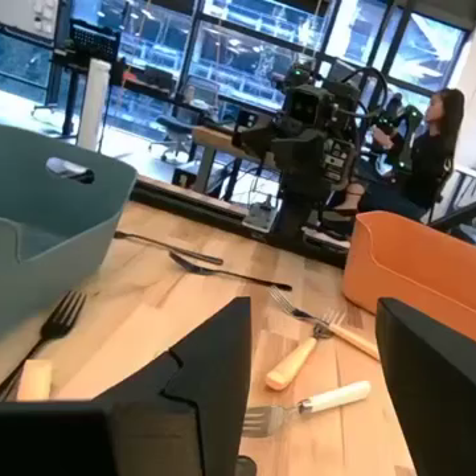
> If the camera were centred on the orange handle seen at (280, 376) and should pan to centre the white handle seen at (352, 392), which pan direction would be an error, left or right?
left
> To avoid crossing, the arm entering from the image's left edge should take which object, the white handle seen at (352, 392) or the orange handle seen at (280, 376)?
the orange handle
